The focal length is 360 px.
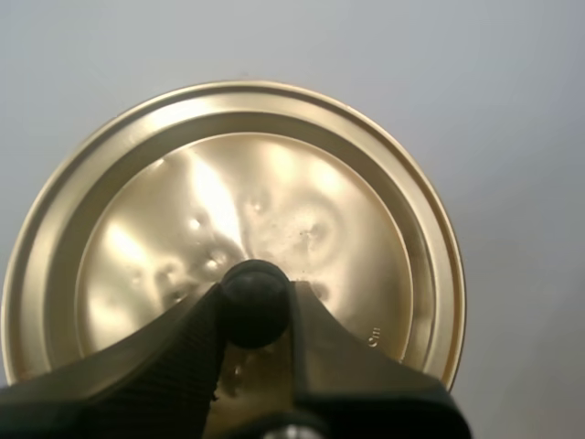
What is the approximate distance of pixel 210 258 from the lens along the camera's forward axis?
5.64 inches

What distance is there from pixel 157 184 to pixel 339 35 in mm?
201

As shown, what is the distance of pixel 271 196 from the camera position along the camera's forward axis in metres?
0.149

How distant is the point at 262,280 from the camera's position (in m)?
0.120

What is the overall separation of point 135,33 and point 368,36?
0.174 meters

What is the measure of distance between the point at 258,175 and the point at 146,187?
0.153 ft

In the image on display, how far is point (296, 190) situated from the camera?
5.94 inches

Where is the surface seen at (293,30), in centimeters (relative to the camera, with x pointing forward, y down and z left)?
(26.8, -14.2, 0.4)

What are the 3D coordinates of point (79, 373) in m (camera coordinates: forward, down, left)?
(0.064, 0.028, 0.040)

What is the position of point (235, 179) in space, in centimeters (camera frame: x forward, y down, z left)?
(14.9, -1.6, 2.7)

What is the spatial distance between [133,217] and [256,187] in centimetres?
5.2

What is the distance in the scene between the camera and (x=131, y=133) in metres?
0.143

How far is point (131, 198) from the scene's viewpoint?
14.7 centimetres

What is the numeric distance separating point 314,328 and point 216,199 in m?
0.082

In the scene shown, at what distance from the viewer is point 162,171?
14.9cm

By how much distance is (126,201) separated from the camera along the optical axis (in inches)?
5.78

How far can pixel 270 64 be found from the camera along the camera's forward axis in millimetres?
265

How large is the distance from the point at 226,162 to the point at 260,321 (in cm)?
6.9
